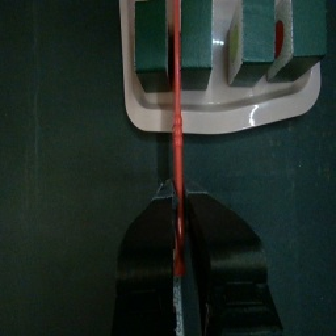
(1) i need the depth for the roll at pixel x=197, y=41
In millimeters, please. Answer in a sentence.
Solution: The camera sees the roll at pixel x=197, y=41 at a depth of 139 millimeters.
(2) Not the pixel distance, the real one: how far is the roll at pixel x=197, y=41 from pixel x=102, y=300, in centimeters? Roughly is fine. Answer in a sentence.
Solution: The distance separating the roll at pixel x=197, y=41 and pixel x=102, y=300 is roughly 17 centimeters.
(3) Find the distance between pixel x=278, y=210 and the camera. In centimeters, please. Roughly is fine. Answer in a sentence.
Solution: From where the picture was taken, pixel x=278, y=210 is about 17 centimeters away.
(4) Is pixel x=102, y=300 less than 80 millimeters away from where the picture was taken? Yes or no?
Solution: No.
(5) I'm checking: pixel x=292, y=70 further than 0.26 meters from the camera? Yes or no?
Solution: No.
